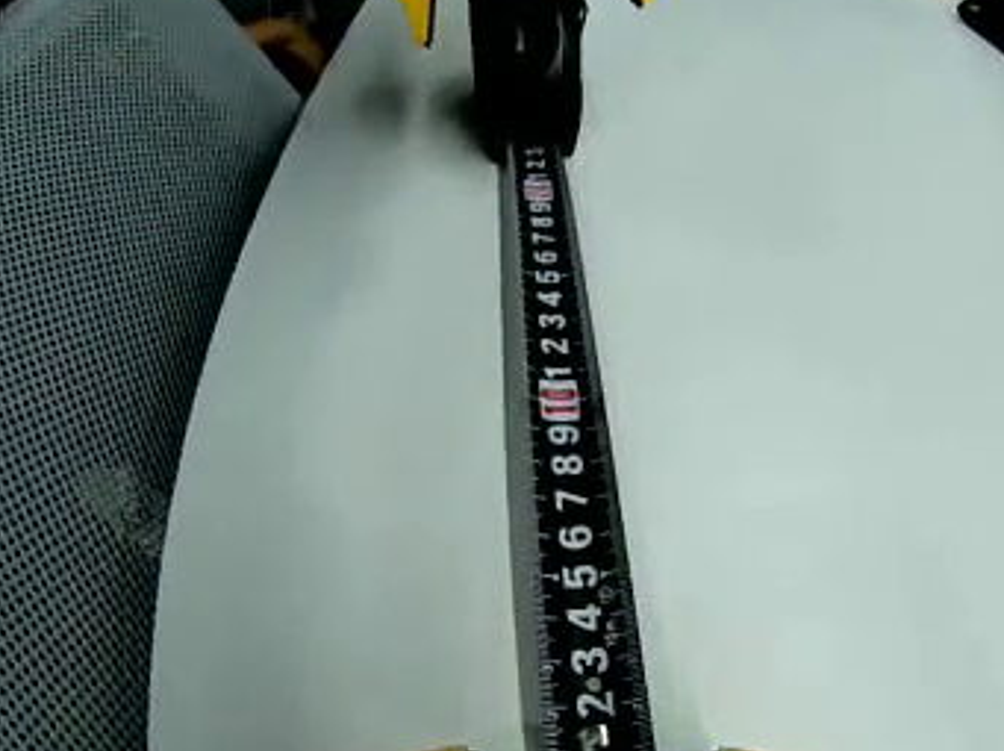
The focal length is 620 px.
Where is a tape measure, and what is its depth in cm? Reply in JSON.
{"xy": [596, 749], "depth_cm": 12.3}
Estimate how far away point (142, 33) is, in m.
0.196
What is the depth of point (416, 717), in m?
0.140
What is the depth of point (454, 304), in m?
0.206
